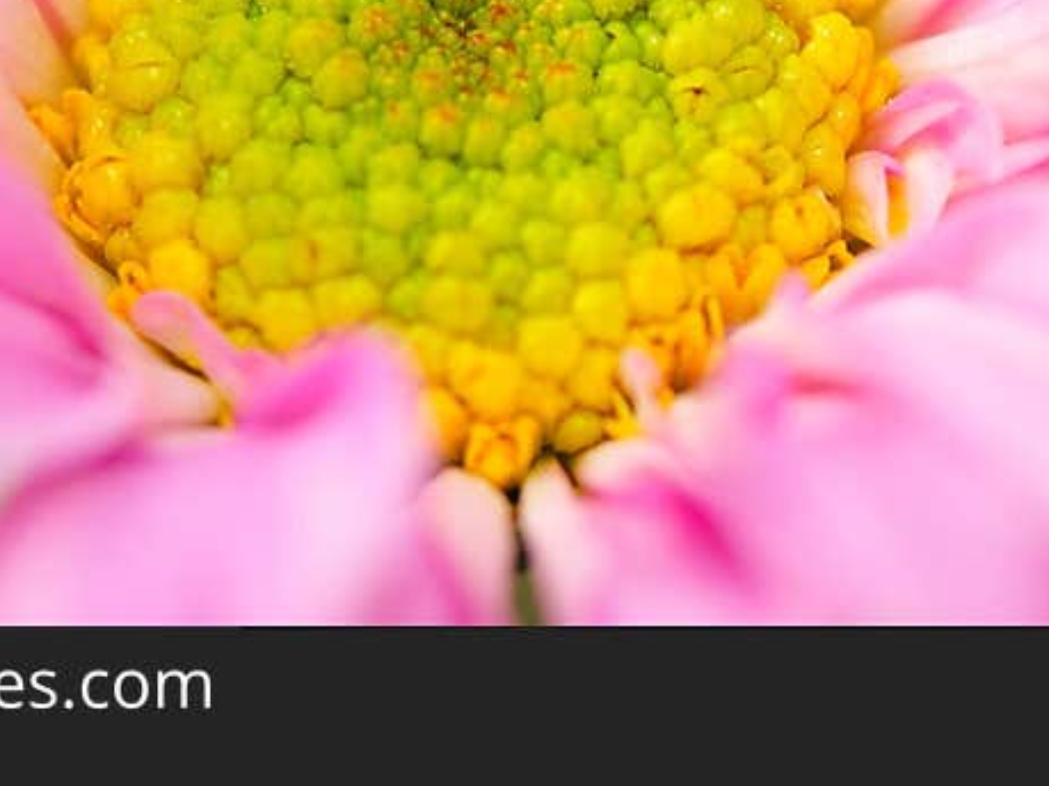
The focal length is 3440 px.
The distance between the lens and the spot at <35, 263> is 2 inches.
Looking through the camera, the spot at <561, 554> is about 2 inches away.
By my estimate, the spot at <558, 439> is 2 inches from the camera.
